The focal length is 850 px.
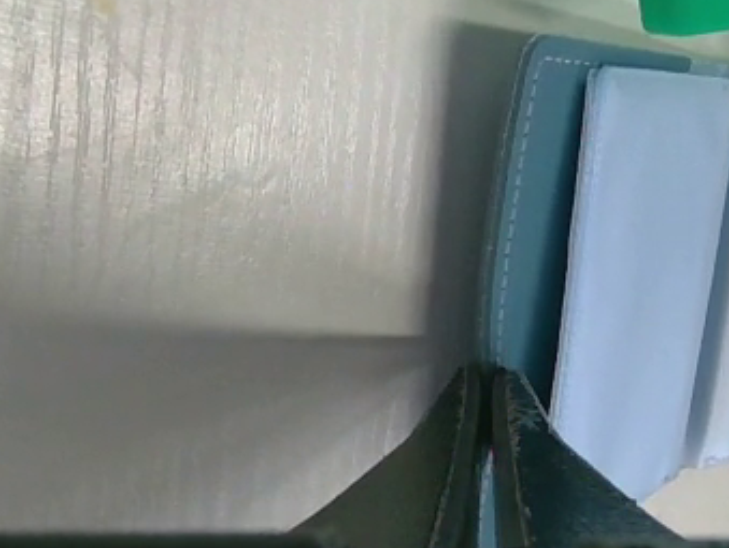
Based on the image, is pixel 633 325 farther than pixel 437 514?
Yes

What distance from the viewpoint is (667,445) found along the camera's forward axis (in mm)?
179

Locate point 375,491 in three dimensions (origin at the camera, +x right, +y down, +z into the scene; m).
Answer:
(0.001, 0.023, 0.091)

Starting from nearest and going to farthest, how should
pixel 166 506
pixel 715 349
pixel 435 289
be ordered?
1. pixel 166 506
2. pixel 435 289
3. pixel 715 349

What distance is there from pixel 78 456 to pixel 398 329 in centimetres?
5.5

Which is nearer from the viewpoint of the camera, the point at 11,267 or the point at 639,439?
the point at 11,267

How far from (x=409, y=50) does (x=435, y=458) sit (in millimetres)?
69

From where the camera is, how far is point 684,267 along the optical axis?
0.535 ft

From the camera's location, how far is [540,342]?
0.152 metres

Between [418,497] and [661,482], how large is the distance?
115 millimetres

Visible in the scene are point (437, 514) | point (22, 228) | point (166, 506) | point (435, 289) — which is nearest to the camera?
point (437, 514)

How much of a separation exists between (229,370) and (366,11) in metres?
0.059

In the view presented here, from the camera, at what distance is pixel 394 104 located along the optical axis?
13.8cm

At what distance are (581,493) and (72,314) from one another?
0.070 meters

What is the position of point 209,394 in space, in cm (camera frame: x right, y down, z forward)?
(-2.3, 1.8, 13.1)

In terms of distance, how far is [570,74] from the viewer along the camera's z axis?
137mm

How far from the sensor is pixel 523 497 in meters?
0.086

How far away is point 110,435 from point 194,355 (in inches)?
0.61

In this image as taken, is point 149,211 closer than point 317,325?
Yes

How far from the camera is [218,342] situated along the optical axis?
0.427 ft

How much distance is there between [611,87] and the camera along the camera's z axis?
138 millimetres

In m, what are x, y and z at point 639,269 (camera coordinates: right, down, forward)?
(0.052, -0.001, 0.155)

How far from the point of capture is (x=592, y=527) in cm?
7.7
